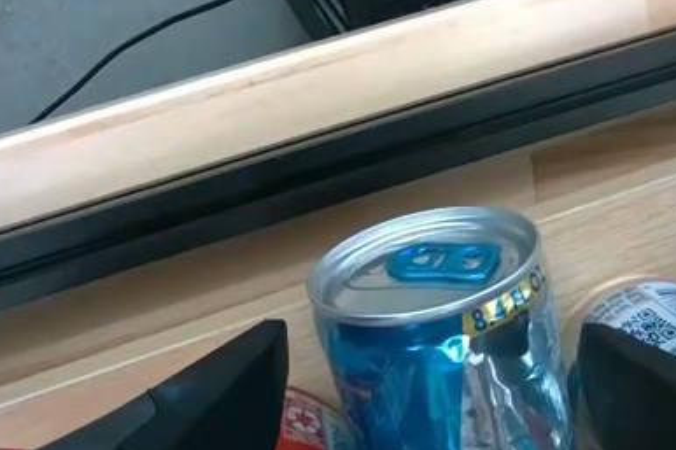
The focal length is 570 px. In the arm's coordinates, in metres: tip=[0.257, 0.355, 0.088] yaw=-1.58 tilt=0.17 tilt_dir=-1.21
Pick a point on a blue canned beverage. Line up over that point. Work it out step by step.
Blue canned beverage: pixel (431, 295)
Spot straight below the gripper: (435, 346)
Offset right in the image ≈ 0.000 m
Offset up in the image ≈ 0.009 m
Image right, in the arm's axes = (cos(yaw), sin(yaw)) = (cos(-1.58), sin(-1.58)) = (-0.009, -1.000)
Image up, in the arm's axes = (-sin(yaw), cos(yaw)) = (1.000, -0.009)
Move = offset right × image right + offset up × image up = 0.000 × (-0.009, -1.000) + 0.009 × (1.000, -0.009) = (0.009, 0.000) m
Target = tip + move = (0.257, 0.355) + (0.009, 0.000) = (0.266, 0.355) m
Length of the move = √(0.009² + 0.000²) = 0.009 m
Lined up before the move (within 0.02 m)? 0.009 < 0.02, so yes
